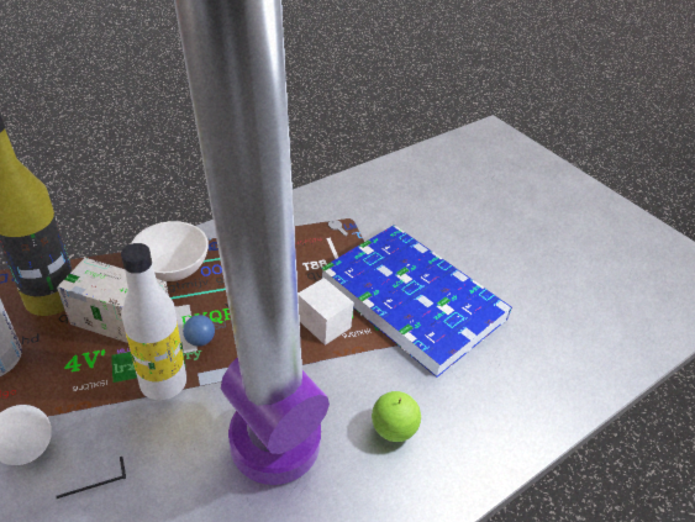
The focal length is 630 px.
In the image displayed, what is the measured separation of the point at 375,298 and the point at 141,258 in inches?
14.66

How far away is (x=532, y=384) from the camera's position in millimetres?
866

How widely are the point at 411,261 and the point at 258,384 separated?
1.374 ft

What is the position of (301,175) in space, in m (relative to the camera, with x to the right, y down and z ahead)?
(-0.190, -0.354, 2.613)

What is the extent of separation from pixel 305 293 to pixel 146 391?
24.6 cm

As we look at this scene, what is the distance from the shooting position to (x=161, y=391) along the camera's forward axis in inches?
31.12

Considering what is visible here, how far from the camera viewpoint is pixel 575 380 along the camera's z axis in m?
0.88

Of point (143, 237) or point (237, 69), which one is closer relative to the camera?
point (237, 69)

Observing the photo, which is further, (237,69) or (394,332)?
(394,332)

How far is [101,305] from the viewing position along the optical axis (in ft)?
2.70

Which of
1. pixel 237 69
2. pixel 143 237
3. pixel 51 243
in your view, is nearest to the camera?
pixel 237 69

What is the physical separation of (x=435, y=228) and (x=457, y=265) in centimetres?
9.4

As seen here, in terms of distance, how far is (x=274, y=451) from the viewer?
67.6cm

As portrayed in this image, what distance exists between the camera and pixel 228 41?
365mm

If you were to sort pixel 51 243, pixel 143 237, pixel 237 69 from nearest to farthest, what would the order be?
pixel 237 69 < pixel 51 243 < pixel 143 237

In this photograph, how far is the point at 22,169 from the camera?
760 millimetres

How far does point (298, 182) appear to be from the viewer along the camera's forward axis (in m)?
2.58

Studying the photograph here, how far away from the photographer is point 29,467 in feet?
2.38

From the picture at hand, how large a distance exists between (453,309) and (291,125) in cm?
213.3

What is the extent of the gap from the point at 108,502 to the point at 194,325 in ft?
0.79

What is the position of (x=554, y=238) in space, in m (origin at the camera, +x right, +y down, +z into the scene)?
(0.357, -0.038, 1.093)

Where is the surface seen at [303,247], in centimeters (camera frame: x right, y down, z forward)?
(-7.3, -2.2, 103.0)
